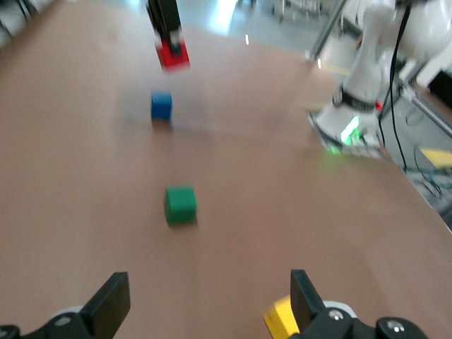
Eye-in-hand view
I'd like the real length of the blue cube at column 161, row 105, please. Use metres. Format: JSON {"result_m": 0.071}
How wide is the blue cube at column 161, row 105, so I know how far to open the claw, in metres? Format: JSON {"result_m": 0.049}
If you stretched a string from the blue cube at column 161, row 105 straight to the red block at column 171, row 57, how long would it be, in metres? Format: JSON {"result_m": 0.142}
